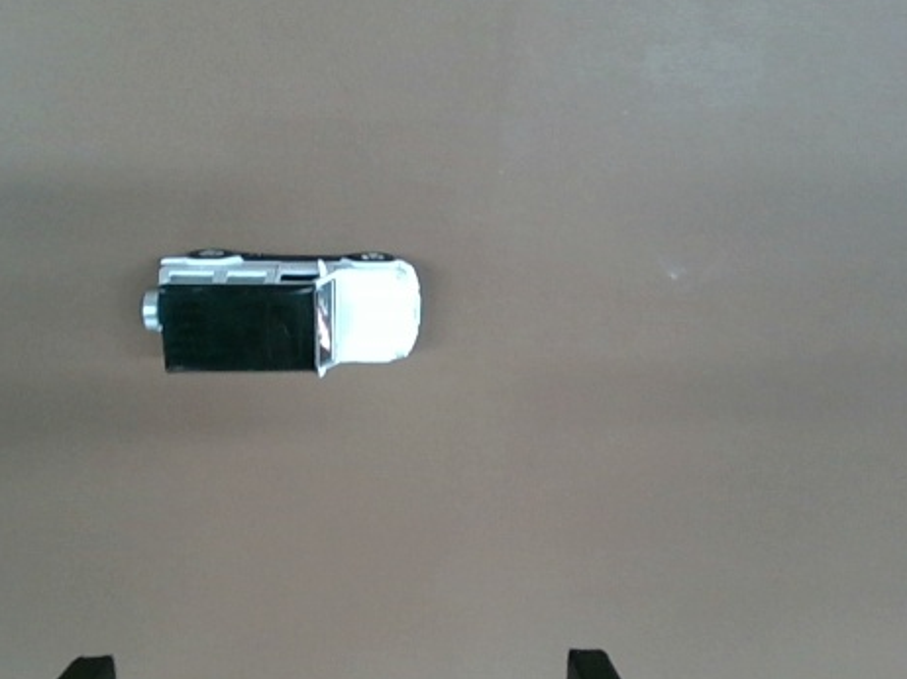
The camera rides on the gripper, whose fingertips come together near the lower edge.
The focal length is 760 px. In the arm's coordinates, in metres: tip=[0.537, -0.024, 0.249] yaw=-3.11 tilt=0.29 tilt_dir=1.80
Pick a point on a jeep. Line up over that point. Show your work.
Jeep: pixel (285, 313)
Where the gripper would land: (344, 339)
Error right in the image: about -0.026 m
Error up in the image: about 0.019 m
Image right, in the arm's axes = (cos(yaw), sin(yaw)) = (cos(-3.11), sin(-3.11)) = (-1.000, -0.032)
Image up, in the arm's axes = (-sin(yaw), cos(yaw)) = (0.032, -1.000)
Move = error right * image right + error up * image up = -0.026 * (-1.000, -0.032) + 0.019 * (0.032, -1.000) = (0.027, -0.018) m
New position = tip + move = (0.537, -0.024) + (0.027, -0.018) = (0.564, -0.042) m
Distance to move = sqrt(0.027^2 + (-0.018)^2) = 0.032 m
Lined up before moving (within 0.02 m)? 0.032 >= 0.02, so no
